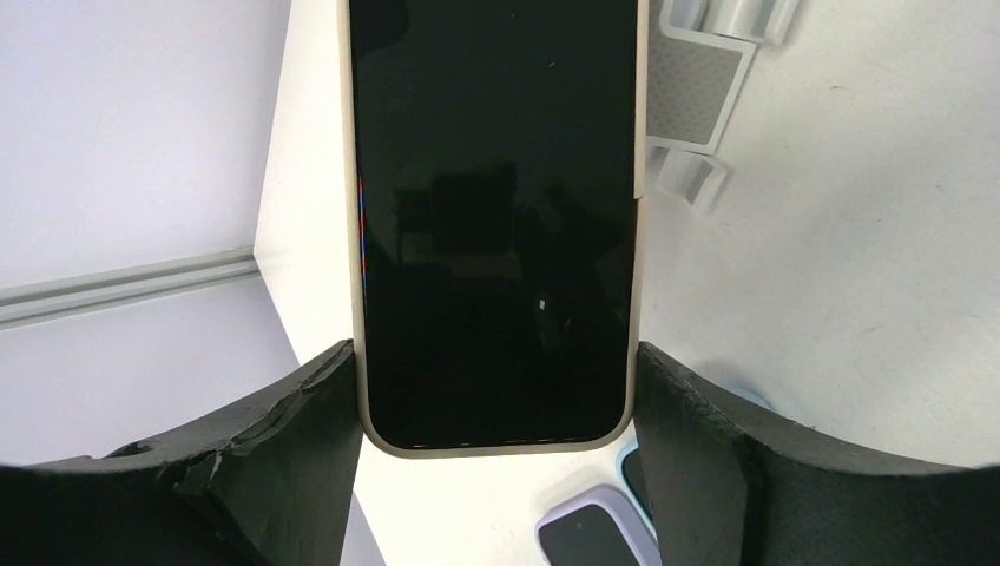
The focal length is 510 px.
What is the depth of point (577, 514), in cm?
24.0
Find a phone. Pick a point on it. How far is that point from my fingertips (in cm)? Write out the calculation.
Where the fingertips would meet: at (501, 352), depth ~ 14.9 cm
Phone: at (494, 117), depth ~ 11.0 cm
Ahead = object depth - fingertip depth = 11.0 - 14.9 = -3.9 cm
Right of the fingertips ~ -0.1 cm
Down from the fingertips ~ -5.5 cm
Distance = sqrt(ahead**2 + right**2 + down**2) = sqrt((-3.9)**2 + (-0.1)**2 + (-5.5)**2) = 6.7 cm
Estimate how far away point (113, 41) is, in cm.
36.7
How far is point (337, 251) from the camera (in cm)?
43.5
